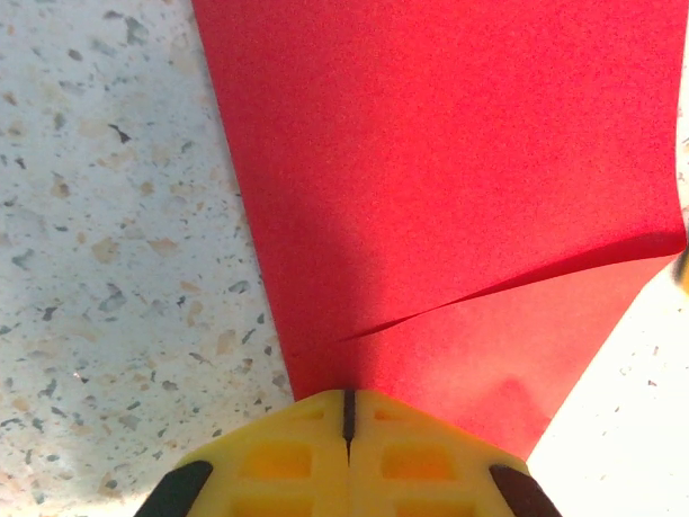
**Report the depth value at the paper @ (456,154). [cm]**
~8.4 cm

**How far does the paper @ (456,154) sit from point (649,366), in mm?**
~85 mm

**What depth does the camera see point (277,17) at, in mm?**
~68 mm

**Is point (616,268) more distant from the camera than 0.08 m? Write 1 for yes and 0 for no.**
1

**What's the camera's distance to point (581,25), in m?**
~0.083 m

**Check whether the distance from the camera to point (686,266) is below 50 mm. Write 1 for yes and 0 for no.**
0

